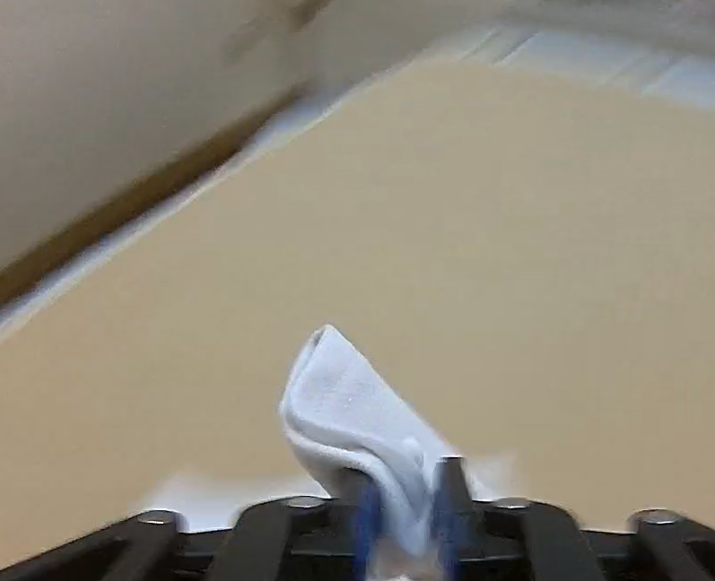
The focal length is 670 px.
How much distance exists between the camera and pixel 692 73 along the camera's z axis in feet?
4.146

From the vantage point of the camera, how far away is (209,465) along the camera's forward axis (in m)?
0.440

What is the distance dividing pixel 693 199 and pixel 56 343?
72.8 cm

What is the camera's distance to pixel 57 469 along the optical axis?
0.434 m

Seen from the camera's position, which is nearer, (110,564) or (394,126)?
(110,564)

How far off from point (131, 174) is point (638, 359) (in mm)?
1638

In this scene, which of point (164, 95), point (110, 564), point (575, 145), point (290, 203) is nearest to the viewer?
point (110, 564)

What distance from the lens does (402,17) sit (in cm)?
197.4

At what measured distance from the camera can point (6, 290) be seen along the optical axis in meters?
1.594

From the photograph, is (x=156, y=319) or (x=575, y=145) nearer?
(x=156, y=319)

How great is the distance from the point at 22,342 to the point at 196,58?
1542mm

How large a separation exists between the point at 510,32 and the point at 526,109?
976mm

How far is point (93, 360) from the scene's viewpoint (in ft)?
1.756

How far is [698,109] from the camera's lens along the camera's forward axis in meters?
1.053

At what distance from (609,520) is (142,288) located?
18.03 inches

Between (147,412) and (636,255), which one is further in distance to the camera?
(636,255)

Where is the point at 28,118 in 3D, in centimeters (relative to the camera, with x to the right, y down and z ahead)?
(-82.0, -42.8, 149.4)

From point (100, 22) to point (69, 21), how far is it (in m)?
0.096

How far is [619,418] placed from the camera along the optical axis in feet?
1.514

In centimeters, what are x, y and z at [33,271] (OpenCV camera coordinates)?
(-87.0, -5.8, 166.3)

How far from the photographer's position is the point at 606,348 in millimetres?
529

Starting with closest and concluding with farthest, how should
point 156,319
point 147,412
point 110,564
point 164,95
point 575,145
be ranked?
point 110,564
point 147,412
point 156,319
point 575,145
point 164,95

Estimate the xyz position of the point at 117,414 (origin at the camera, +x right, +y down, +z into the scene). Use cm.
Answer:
(-18.2, 9.2, 48.2)
